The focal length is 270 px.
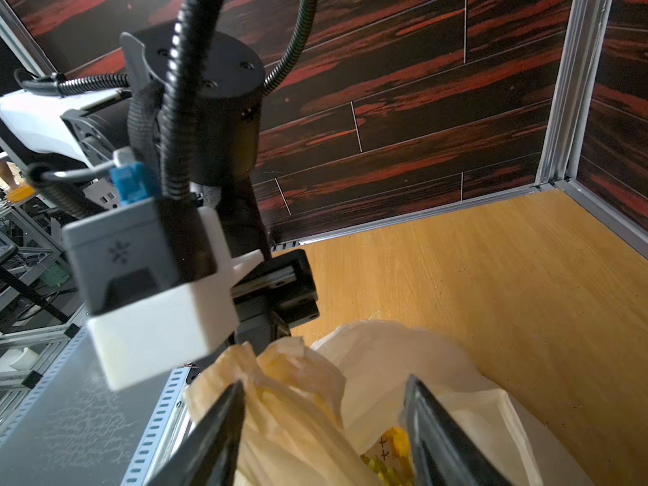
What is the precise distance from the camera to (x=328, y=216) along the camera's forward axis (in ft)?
2.542

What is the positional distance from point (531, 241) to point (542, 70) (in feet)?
1.050

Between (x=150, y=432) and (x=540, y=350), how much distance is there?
0.623 m

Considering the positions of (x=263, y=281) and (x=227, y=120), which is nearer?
(x=227, y=120)

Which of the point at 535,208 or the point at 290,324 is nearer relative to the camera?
the point at 290,324

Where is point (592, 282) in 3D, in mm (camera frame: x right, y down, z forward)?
(421, 58, 438)

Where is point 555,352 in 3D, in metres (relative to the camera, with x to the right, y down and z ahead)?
(0.317, 0.139, 0.381)

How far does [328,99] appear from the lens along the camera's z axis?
590mm

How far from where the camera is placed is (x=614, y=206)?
0.545 metres

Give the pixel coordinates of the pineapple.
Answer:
(384, 461)

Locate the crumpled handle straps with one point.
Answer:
(277, 378)

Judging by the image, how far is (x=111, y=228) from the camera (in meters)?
0.074

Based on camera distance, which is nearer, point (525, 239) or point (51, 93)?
point (51, 93)

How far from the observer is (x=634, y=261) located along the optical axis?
443mm

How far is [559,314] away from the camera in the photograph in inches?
16.36

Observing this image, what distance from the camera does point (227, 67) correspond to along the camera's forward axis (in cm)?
13.7

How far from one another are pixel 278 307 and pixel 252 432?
64mm

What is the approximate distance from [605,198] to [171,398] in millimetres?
917

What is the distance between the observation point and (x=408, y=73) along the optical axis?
0.558 meters
